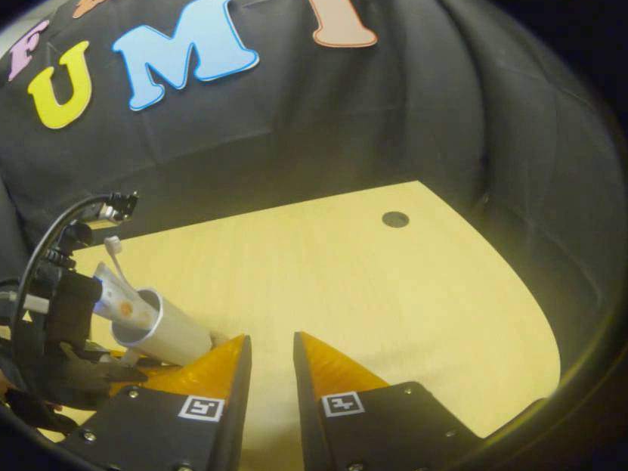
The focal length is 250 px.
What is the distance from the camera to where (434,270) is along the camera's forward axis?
34.0 centimetres

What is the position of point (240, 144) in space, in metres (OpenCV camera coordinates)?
(-0.159, -0.237, 0.499)

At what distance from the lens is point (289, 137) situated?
1.626 ft

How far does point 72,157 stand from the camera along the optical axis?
1.425 ft

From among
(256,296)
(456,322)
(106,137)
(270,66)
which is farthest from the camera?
(106,137)

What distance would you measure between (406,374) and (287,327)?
0.546 feet

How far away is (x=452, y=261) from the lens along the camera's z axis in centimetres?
34.8

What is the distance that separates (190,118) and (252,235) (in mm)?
353

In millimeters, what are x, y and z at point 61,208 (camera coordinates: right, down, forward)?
(-874, -111, 500)

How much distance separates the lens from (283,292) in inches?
13.68

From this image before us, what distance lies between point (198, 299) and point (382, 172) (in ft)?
1.682

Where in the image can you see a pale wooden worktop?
(357, 286)

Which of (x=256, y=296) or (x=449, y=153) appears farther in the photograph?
(x=449, y=153)

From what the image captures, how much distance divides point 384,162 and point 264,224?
333mm

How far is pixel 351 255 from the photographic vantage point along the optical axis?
398 mm

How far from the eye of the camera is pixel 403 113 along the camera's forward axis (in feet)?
1.576

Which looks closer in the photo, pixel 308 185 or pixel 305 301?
pixel 305 301

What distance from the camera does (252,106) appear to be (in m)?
0.444

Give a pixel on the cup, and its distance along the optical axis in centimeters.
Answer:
[168, 328], 19.5 centimeters
